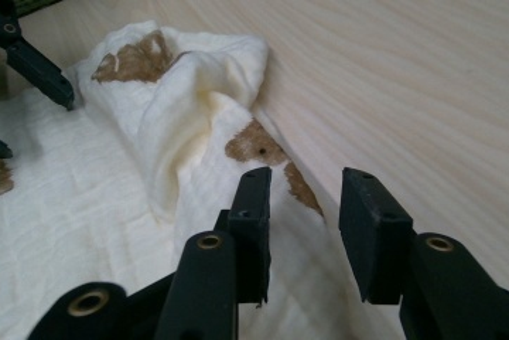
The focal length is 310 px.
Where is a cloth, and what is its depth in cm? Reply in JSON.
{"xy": [126, 166], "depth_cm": 17.2}
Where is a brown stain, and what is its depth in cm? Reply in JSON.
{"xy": [142, 63], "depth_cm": 17.6}
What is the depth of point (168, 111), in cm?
14.2
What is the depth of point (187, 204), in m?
0.12
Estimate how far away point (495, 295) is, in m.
0.05
